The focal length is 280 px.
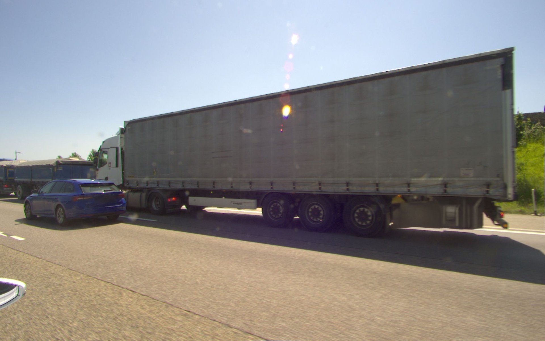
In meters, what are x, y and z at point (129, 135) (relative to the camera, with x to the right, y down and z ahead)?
(-6.40, -1.74, 12.41)

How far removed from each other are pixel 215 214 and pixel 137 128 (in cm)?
504

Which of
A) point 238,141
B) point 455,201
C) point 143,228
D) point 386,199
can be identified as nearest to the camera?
point 455,201

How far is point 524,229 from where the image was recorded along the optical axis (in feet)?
27.4

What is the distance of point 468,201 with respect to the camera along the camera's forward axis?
6.29 meters

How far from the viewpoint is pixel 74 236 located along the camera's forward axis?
7186 mm

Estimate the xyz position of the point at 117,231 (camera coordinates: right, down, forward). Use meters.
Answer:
(-4.34, 1.50, 7.80)

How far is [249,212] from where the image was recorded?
12108 millimetres

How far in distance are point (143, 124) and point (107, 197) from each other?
4.12 metres

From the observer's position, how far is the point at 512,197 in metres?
5.47

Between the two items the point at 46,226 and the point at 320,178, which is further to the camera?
the point at 46,226

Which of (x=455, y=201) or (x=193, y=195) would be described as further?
(x=193, y=195)

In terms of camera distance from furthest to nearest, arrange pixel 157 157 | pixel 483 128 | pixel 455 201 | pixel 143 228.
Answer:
1. pixel 157 157
2. pixel 143 228
3. pixel 455 201
4. pixel 483 128

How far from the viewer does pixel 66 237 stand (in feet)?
23.4

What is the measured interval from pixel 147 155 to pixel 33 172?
13265 millimetres

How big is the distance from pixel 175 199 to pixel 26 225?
464 centimetres

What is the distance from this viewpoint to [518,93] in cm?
547

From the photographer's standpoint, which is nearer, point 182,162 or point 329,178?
point 329,178

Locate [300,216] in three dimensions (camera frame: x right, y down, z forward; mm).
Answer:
(1001, 1438, 10243)

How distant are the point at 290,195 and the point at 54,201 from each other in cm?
767

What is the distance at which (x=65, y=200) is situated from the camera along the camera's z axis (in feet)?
28.3

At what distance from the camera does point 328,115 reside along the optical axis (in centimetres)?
750

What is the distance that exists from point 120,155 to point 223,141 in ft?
20.9
